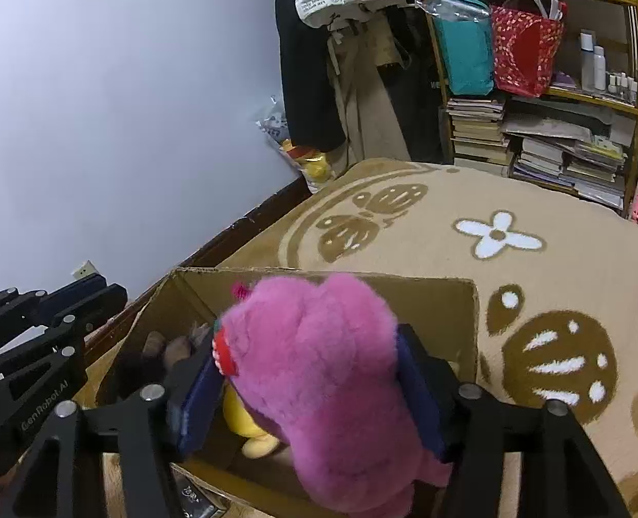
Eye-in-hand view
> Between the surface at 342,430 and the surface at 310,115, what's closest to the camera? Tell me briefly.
I'd say the surface at 342,430.
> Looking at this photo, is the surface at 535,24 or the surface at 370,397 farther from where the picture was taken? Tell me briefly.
the surface at 535,24
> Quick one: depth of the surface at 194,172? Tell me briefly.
About 106.9 cm from the camera.
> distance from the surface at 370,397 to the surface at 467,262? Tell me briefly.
Looks like 26.8 cm.
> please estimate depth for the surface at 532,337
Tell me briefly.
23.1 cm, roughly.
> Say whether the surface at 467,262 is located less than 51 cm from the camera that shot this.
Yes.
